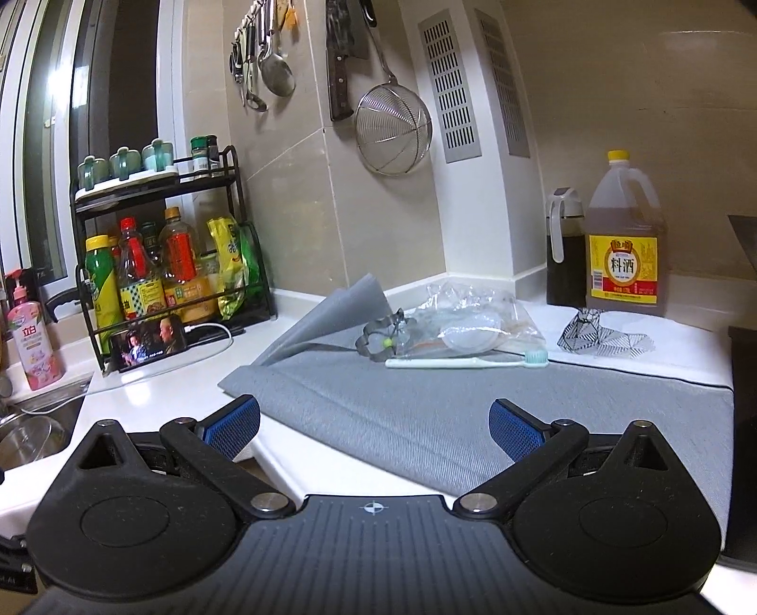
Operator: Counting pixel columns from the left edge, does the toothbrush near column 534, row 357 come before the middle column?
Robot: no
Operator: Cutting the print down the middle and keeping only the left piece, would you still have most of the toothbrush near column 534, row 357?
Robot: no
